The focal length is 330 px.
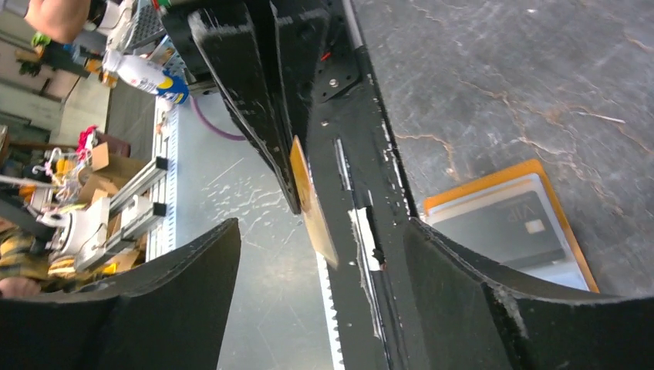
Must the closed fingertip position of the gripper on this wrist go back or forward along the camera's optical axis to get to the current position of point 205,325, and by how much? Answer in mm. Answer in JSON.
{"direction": "back", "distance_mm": 44}

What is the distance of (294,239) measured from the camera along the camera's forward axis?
425 mm

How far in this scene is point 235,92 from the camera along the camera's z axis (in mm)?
146

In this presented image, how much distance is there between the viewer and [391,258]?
0.34m

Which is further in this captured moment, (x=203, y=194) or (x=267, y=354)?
(x=203, y=194)

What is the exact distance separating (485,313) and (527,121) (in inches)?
10.37

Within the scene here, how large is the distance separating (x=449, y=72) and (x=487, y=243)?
0.18 metres

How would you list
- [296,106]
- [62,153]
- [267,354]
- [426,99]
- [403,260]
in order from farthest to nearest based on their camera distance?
1. [62,153]
2. [267,354]
3. [426,99]
4. [403,260]
5. [296,106]

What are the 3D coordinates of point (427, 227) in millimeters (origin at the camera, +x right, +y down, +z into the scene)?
(39, 16, 128)

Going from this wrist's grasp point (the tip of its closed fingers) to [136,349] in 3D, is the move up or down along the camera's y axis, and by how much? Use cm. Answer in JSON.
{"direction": "down", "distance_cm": 1.6}

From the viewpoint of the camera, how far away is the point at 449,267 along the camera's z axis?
0.311 feet

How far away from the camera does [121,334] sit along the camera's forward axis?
0.203 ft

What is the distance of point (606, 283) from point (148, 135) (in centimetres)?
322.9

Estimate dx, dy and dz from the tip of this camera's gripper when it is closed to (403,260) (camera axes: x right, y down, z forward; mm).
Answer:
(79, 57, 178)

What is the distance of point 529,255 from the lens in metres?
0.25

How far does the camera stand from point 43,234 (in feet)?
2.55

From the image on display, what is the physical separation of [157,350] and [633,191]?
297 millimetres

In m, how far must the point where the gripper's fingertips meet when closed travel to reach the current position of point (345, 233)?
0.23

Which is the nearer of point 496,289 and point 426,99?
point 496,289

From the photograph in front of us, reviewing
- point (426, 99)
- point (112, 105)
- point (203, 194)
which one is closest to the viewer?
point (426, 99)

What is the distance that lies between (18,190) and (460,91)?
3.48m

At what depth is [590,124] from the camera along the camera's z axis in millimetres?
254

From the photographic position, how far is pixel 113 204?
82.8cm

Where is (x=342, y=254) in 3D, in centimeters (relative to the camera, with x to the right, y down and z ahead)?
(2.0, 7.7, 37.3)

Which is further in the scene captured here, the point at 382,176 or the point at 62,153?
the point at 62,153

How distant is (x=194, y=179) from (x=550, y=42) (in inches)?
22.50

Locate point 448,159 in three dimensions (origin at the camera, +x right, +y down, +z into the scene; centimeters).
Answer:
(11.9, -2.5, 32.1)
